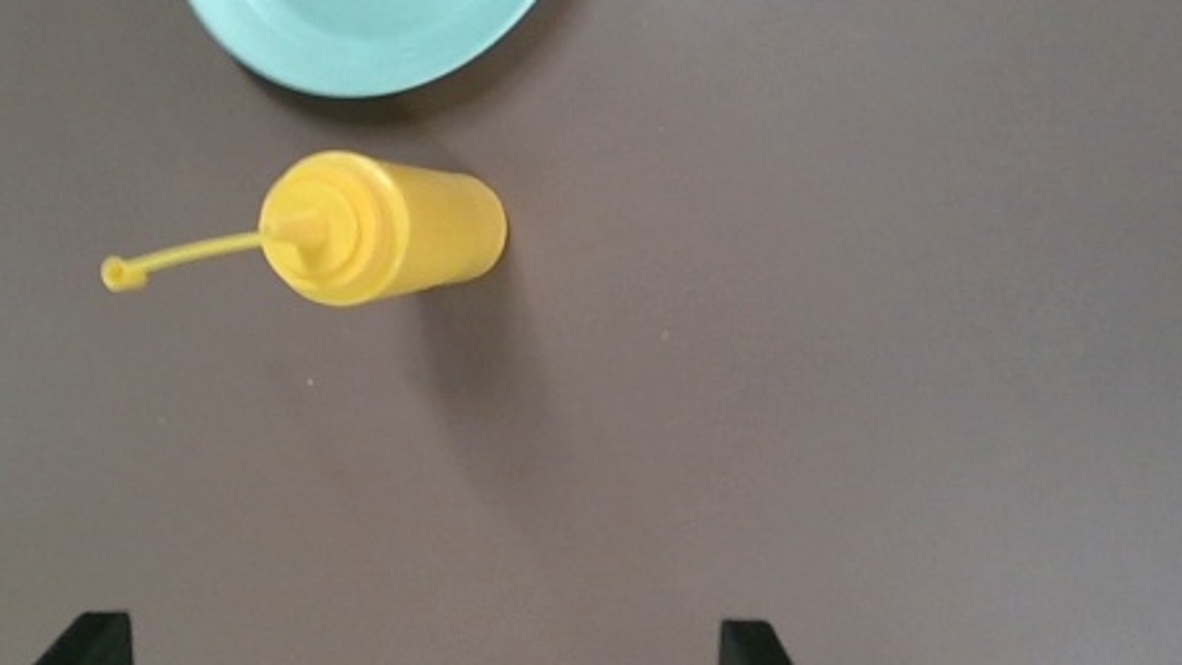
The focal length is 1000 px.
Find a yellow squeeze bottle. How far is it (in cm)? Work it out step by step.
Pixel: (358, 231)
Edges: (303, 161), (303, 296)
Span in pixels = 296 - 161 = 135 px
True span ≈ 4.1 cm
Distance from the camera = focal length * true span / span in pixels = 1000 * 4.1 / 135 = 30.4 cm
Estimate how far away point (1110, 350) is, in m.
0.373
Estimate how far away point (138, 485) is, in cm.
49.1
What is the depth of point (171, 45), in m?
0.482
